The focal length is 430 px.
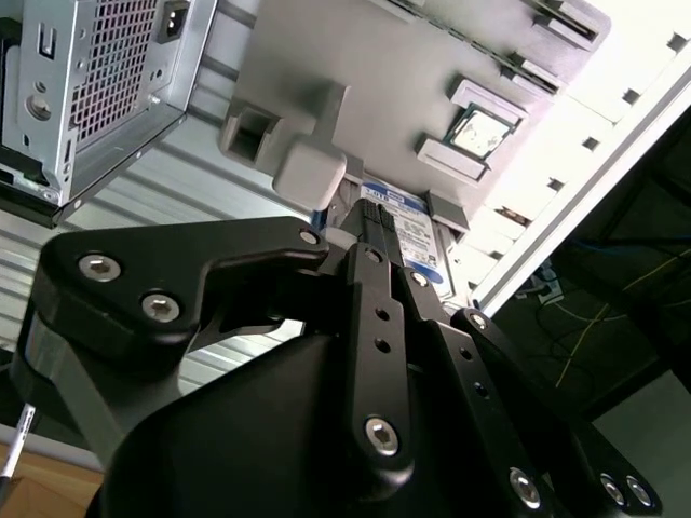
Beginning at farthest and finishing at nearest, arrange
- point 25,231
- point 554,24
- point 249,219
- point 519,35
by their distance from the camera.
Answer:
1. point 25,231
2. point 519,35
3. point 554,24
4. point 249,219

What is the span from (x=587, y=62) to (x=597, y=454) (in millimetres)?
292

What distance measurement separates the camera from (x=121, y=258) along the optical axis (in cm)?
7.6

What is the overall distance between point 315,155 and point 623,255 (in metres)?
1.36

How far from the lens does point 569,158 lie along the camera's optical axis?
33.7 cm

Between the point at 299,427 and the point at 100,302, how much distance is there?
3.7cm

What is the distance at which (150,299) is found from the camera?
7.2cm

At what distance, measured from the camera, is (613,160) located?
0.34 meters

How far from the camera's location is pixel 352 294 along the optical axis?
3.96 inches

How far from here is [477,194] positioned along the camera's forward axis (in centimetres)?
35.2

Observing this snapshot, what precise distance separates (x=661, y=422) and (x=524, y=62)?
67.51 inches

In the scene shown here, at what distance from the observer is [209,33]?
298 mm

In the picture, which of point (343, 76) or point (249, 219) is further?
point (343, 76)

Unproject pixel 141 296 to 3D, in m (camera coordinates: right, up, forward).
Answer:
(-0.034, -0.007, 0.072)

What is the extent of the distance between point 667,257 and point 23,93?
154.7 centimetres

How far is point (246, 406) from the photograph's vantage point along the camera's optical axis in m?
0.07

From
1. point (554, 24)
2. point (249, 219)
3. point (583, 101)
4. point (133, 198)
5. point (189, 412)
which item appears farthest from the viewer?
point (133, 198)

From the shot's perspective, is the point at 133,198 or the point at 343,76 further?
the point at 133,198

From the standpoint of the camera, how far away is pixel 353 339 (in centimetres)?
8.4

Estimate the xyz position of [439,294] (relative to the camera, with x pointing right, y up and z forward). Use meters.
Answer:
(0.056, -0.022, 0.249)

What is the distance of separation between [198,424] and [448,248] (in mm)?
259

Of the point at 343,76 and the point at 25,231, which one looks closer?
the point at 343,76

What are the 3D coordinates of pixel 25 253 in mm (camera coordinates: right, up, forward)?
(-314, 4, 415)
